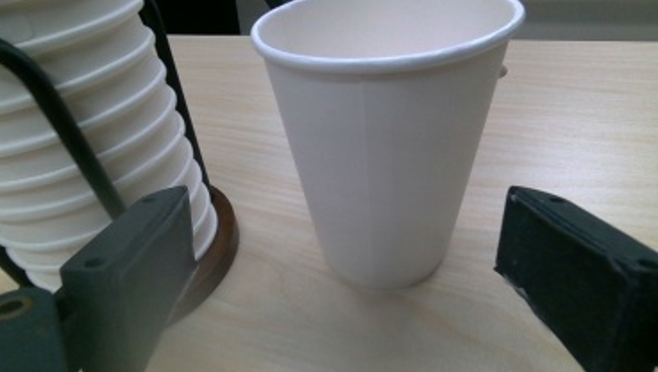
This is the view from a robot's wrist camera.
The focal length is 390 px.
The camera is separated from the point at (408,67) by 0.098 metres.
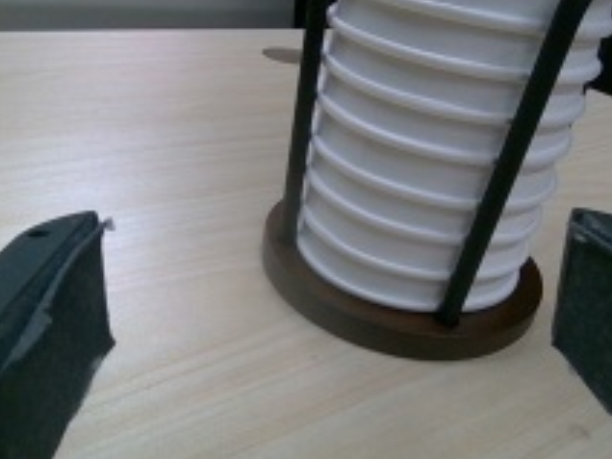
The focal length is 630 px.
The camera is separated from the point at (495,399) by 0.196 metres.
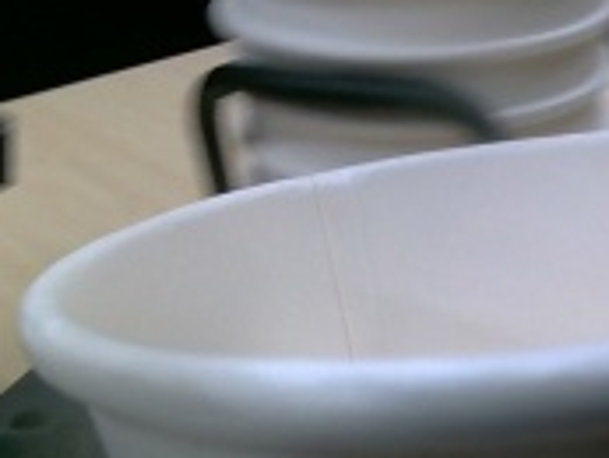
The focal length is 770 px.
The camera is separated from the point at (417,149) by 0.142 metres.
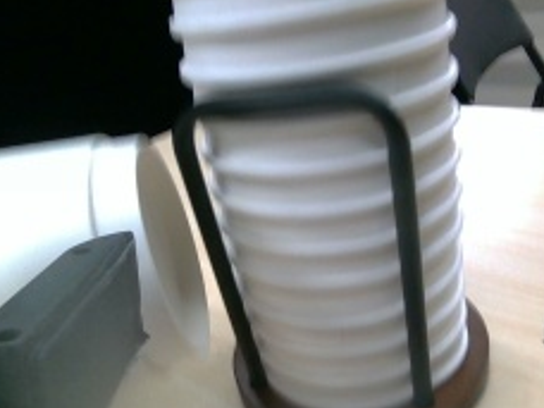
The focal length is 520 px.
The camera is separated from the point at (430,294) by 0.165 metres.
